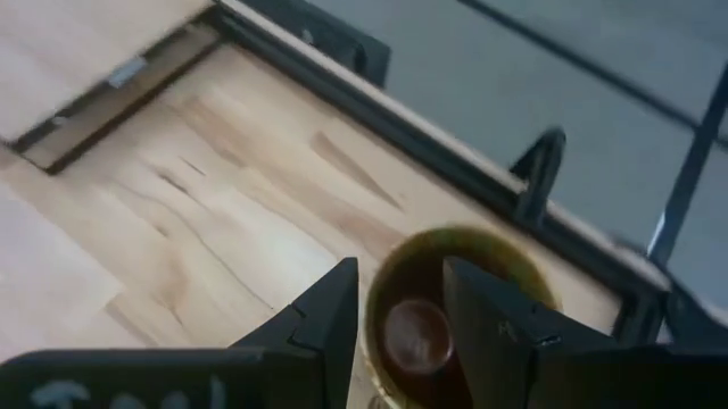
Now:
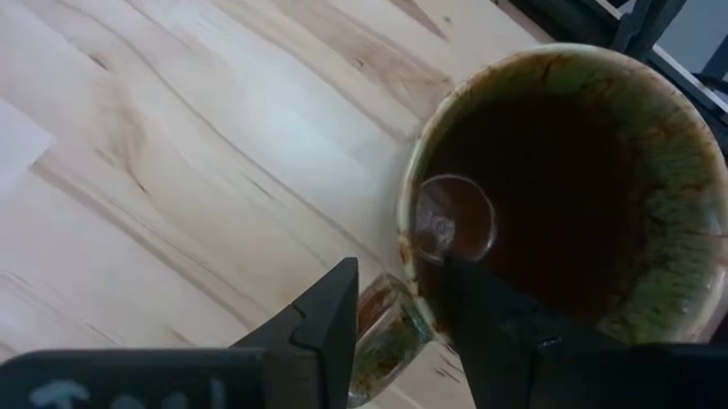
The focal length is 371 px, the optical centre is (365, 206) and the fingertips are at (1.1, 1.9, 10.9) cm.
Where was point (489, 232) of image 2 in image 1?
[448, 342]
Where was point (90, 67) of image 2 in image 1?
[155, 236]
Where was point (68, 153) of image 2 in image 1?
[131, 297]
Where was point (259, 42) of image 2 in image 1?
[273, 217]
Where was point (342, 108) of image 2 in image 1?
[329, 260]
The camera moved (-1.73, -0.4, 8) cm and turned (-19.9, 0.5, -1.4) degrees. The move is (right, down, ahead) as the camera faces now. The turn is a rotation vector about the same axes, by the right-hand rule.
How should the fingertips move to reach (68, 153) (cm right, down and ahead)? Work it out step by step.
In image 1: (131, 297)
Lens distortion: small
Without the rotation = (131, 297) rotated by (19.9, -0.5, 1.4) degrees = (131, 161)
Shift in x = 131 − 68 = 63 px
Pixels from centre = 131 − 365 = -234 px
Depth = (focal length × move right − pixels from centre × move ahead) / shift = (371 × (-1.73) − (-234) × 8) / 63 = (-641.83 − (-1872)) / 63 = 1230.17 / 63 = 19.5 cm
Right of the camera ≈ -15.8 cm
Down from the camera ≈ -2.8 cm
From the fingertips = (right, down, depth) − fingertips = (-15.8, -2.8, 19.5) − (1.1, 1.9, 10.9) = (-16.9, -4.7, 8.6) cm
Would the fingertips close on that exact spot? no
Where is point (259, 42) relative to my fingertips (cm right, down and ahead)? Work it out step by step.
In image 1: (273, 217)
Lens distortion: small, but the shift is too small to rely on once the turn is undone
Depth ≈ 20.8 cm
Right of the camera = (x − centre x) × depth / focal length = (259 − 365) × 20.8 / 371 = -5.9 cm
Down from the camera = (y − centre y) × depth / focal length = (42 − 206) × 20.8 / 371 = -9.2 cm
From the fingertips = (right, down, depth) − fingertips = (-5.9, -9.2, 20.8) − (1.1, 1.9, 10.9) = (-7.0, -11.1, 9.9) cm
Would the fingertips close on that exact spot? no
